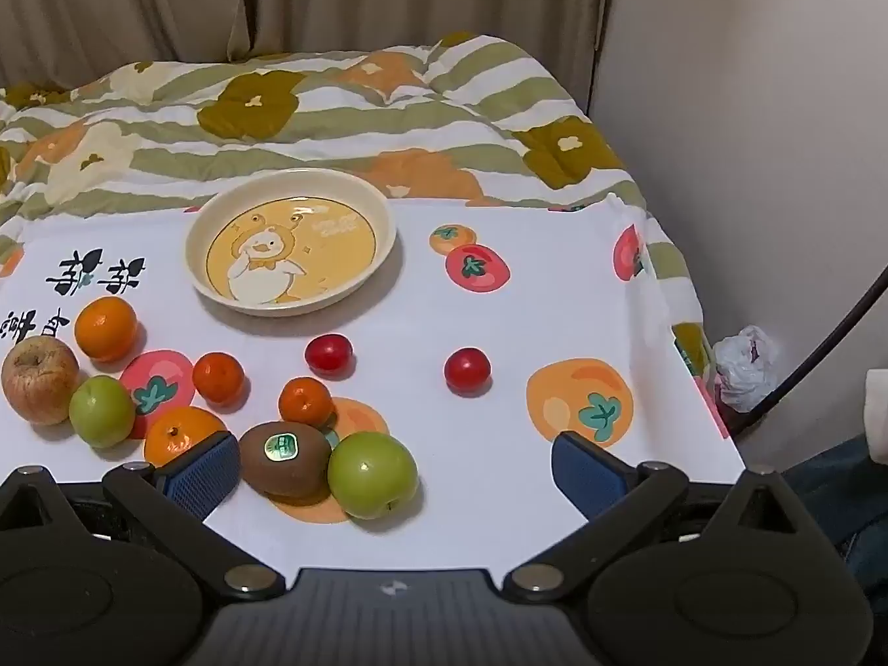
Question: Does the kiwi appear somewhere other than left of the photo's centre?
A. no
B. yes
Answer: A

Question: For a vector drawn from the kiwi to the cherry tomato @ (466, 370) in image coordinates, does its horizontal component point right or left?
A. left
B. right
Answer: B

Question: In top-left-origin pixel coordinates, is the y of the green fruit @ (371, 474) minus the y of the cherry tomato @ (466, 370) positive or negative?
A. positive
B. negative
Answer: A

